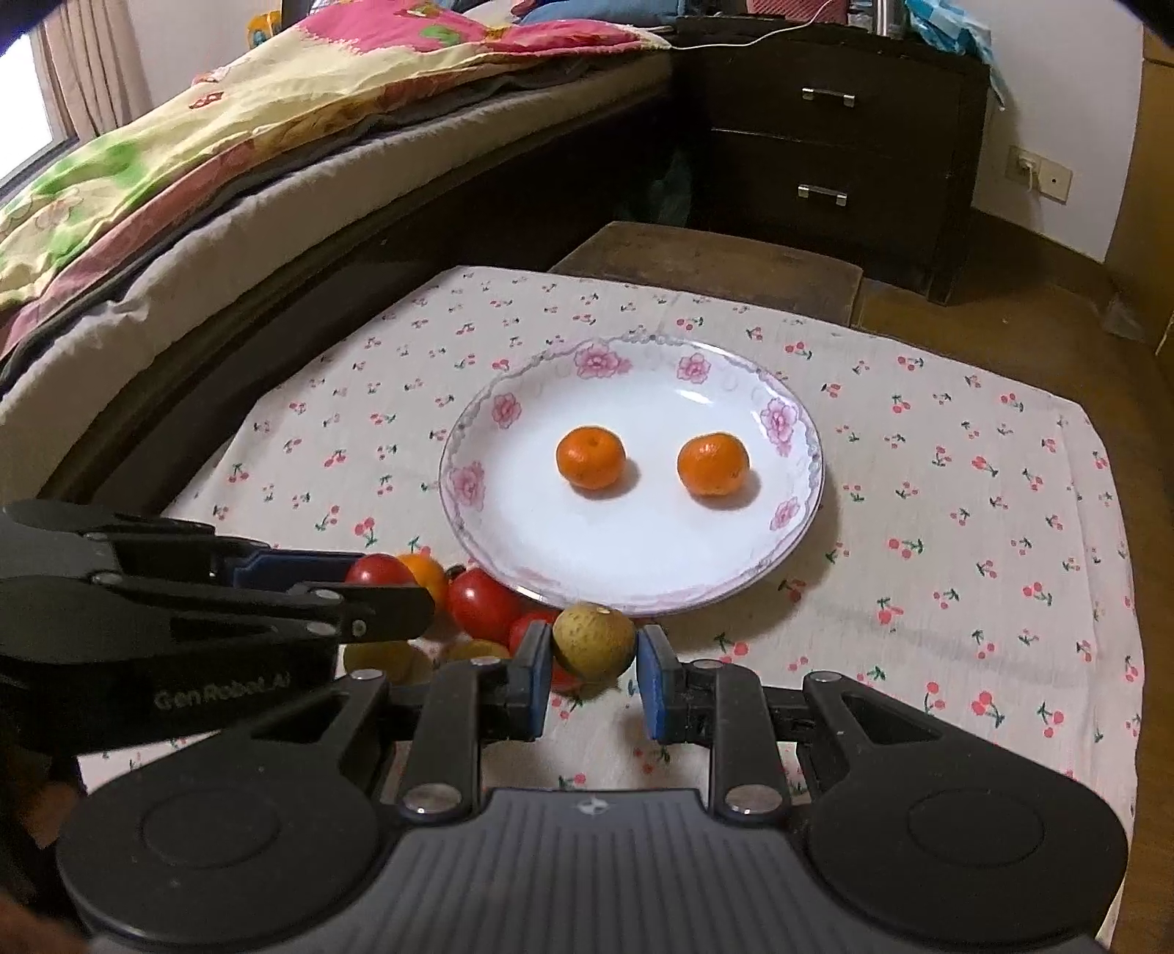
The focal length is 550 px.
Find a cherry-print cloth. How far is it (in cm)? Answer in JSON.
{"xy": [954, 529], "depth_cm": 24.2}
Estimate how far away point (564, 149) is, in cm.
61.0
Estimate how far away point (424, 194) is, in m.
0.457
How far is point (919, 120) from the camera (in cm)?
61.7
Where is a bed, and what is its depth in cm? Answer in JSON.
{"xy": [221, 184], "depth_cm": 29.2}
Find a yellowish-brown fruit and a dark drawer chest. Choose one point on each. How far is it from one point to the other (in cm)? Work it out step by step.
Yellowish-brown fruit: pixel (593, 641), depth ≈ 13.7 cm
Dark drawer chest: pixel (830, 140), depth ≈ 73.4 cm
Offset across the image ≈ 80.3 cm
Depth offset = 73.4 - 13.7 = 59.7 cm
Straight-line distance = sqrt(offset across the image^2 + depth offset^2) = sqrt(80.3^2 + 59.7^2) = 100.1 cm
